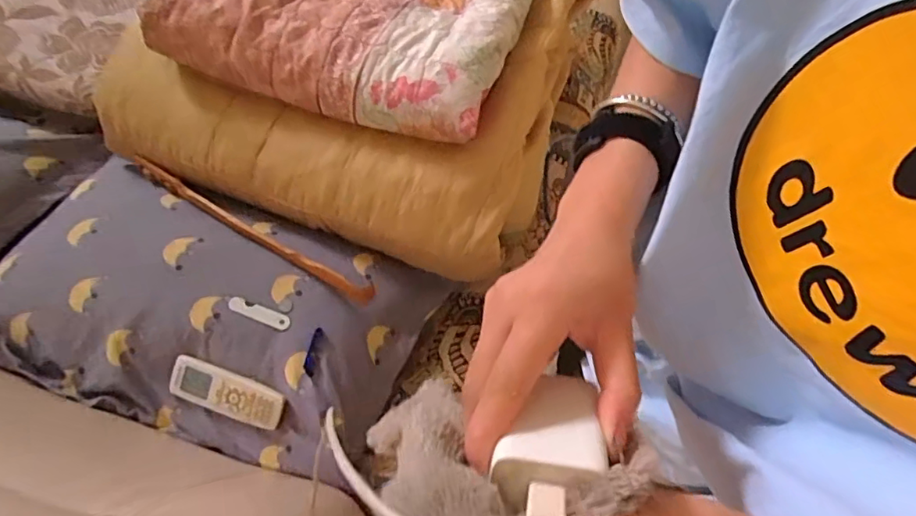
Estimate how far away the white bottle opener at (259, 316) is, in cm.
75.3
